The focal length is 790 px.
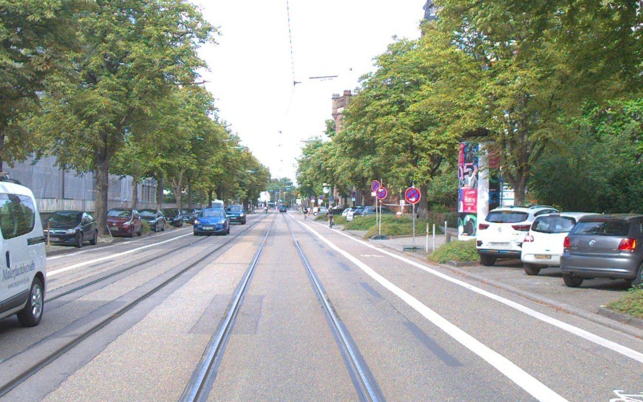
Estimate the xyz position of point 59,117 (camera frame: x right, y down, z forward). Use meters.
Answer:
(-11.02, -3.38, 32.64)

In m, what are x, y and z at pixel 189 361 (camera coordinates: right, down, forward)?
(-1.31, 1.52, 7.77)

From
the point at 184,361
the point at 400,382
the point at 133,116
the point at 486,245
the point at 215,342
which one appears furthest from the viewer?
the point at 133,116

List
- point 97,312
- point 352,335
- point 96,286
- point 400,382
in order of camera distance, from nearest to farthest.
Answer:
point 400,382, point 352,335, point 97,312, point 96,286

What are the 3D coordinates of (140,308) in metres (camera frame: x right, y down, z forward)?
(-2.70, 1.53, 11.63)

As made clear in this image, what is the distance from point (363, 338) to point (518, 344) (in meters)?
1.83

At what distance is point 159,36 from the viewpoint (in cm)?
3472

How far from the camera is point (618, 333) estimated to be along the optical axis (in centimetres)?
1052

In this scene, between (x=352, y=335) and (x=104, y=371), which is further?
(x=352, y=335)

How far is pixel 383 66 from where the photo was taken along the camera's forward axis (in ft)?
147

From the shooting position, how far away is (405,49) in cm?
4546

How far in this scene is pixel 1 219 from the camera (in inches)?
353

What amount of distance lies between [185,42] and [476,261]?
59.0 ft

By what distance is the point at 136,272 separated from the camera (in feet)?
58.7

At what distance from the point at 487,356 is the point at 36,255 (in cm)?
556

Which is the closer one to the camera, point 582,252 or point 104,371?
point 104,371

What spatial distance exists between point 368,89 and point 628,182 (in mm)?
19203

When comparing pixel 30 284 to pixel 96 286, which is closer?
pixel 30 284

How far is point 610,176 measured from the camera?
29.6 metres

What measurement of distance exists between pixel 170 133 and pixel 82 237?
17034 mm

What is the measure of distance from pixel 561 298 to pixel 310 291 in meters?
4.48

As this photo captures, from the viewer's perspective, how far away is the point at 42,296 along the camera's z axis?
9853 mm

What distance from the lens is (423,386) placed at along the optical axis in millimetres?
6871
